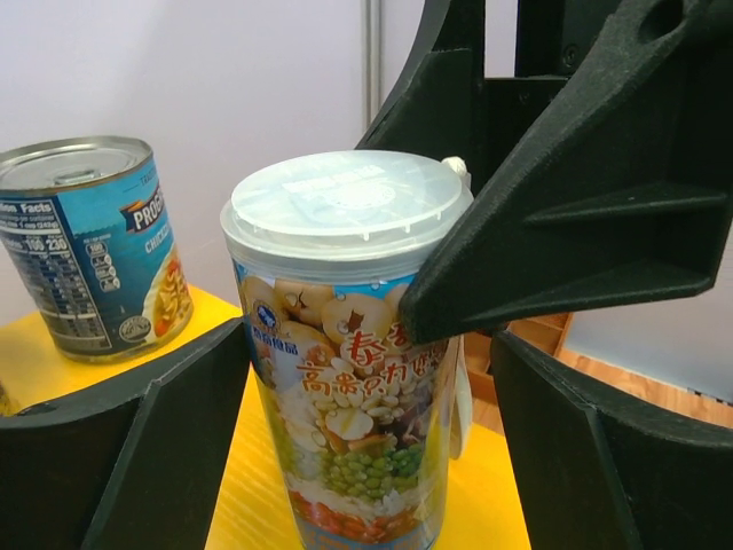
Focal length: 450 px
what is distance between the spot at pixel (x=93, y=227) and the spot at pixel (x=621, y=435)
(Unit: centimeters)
24.1 cm.
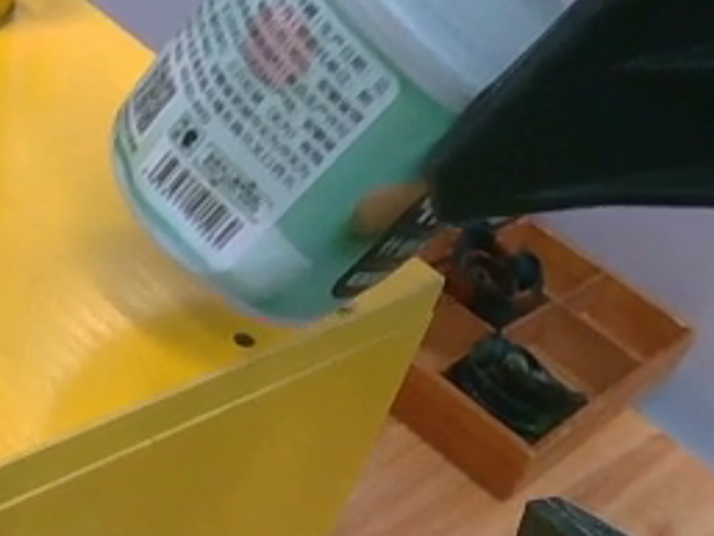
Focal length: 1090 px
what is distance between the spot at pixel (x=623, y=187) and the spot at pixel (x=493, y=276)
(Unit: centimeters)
67.1 cm.
